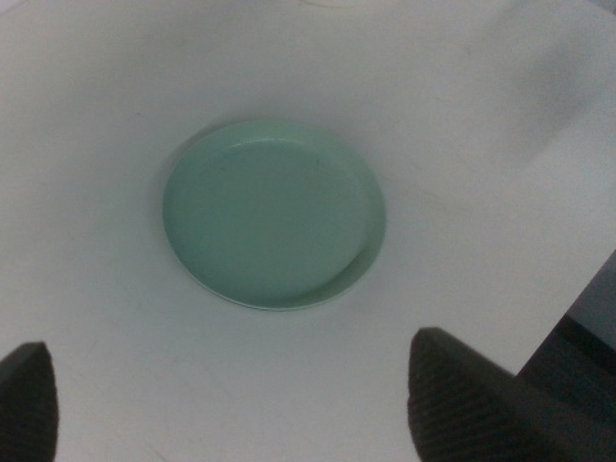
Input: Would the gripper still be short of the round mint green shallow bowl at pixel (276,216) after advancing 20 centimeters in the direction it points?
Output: Yes
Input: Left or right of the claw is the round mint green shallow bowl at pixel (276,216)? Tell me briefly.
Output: Right for the round mint green shallow bowl at pixel (276,216).
